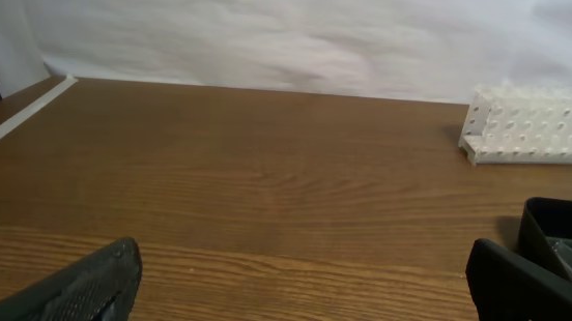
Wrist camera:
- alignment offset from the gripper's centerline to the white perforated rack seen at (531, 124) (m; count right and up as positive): [0.270, -0.103]
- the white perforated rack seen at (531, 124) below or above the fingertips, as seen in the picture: above
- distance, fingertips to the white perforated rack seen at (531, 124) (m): 0.440
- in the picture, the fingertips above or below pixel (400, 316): above
